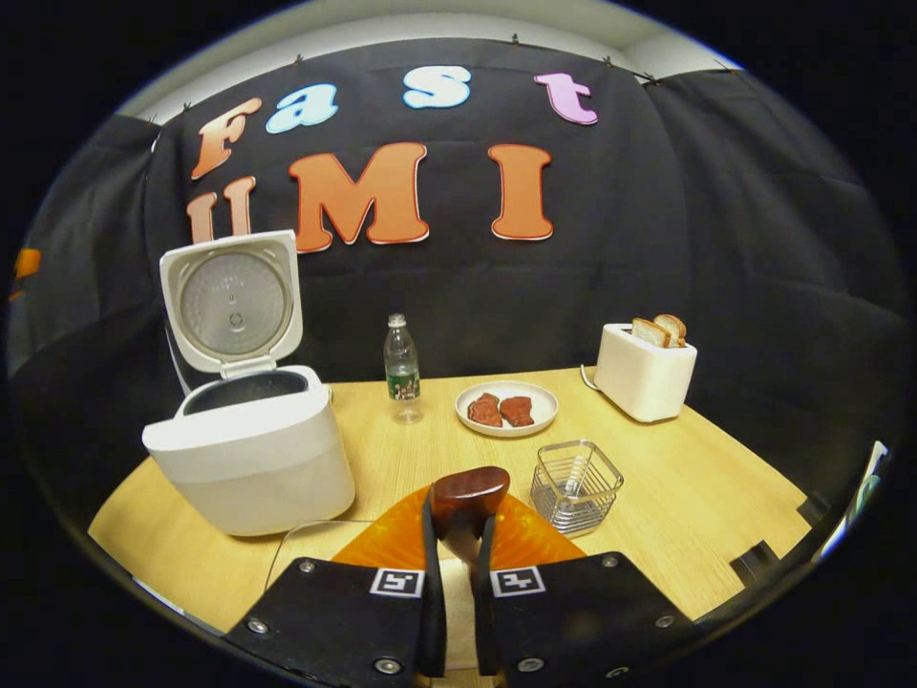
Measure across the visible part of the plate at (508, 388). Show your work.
True size ≈ 19.4 cm
Edges: (456, 408), (557, 408)
Size in the image = 557 - 456 = 101 px
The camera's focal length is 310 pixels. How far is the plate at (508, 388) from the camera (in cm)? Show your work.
Depth = focal length * true size / size in the image = 310 * 19.4 / 101 = 59.5 cm
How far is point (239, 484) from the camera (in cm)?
21.4
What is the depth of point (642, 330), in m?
0.489
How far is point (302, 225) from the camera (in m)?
0.642
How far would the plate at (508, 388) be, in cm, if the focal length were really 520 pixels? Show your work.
Depth = focal length * true size / size in the image = 520 * 19.4 / 101 = 99.9 cm
